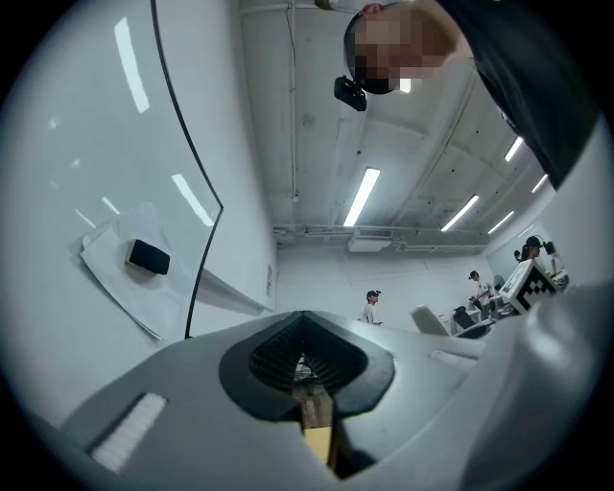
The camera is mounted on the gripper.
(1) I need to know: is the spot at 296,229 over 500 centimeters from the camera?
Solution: no
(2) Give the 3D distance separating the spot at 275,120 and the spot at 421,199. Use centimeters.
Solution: approximately 347.9 centimeters
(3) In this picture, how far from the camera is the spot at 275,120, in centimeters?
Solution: approximately 148.6 centimeters
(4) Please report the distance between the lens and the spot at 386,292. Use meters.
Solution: approximately 3.201 meters
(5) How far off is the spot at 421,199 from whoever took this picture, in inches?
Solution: approximately 112.9 inches
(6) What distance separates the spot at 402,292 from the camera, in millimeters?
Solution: approximately 3191 millimeters
